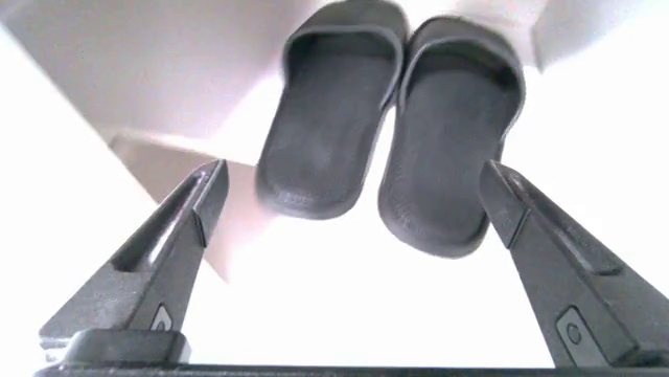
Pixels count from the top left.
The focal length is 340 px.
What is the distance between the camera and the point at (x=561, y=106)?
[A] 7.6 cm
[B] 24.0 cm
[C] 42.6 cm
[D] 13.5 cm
B
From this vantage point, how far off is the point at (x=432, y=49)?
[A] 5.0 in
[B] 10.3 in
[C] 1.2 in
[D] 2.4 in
B
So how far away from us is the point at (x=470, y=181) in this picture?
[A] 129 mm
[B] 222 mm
B
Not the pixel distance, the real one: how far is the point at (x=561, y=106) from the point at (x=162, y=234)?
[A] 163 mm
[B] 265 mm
B
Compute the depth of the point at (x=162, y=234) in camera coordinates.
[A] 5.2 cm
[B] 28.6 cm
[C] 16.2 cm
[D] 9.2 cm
D
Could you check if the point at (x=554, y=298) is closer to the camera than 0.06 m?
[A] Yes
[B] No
B
